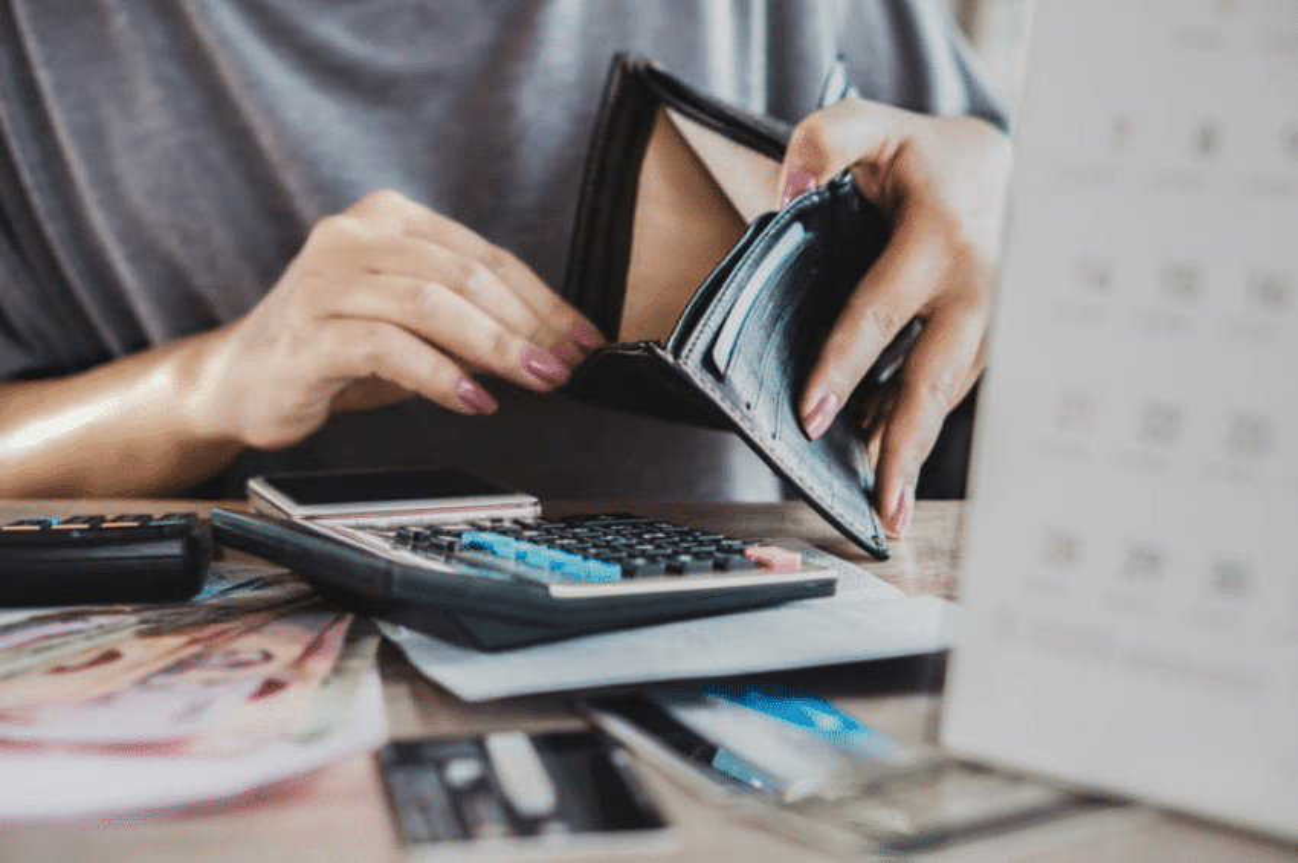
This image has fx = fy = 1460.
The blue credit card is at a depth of 34 centimetres.
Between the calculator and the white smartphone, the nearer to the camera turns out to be the calculator.
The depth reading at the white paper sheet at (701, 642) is 37 centimetres.
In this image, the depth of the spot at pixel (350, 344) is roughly 59 centimetres.
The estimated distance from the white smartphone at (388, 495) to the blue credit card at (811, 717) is 23 centimetres.
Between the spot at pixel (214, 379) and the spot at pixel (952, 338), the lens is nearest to the spot at pixel (952, 338).
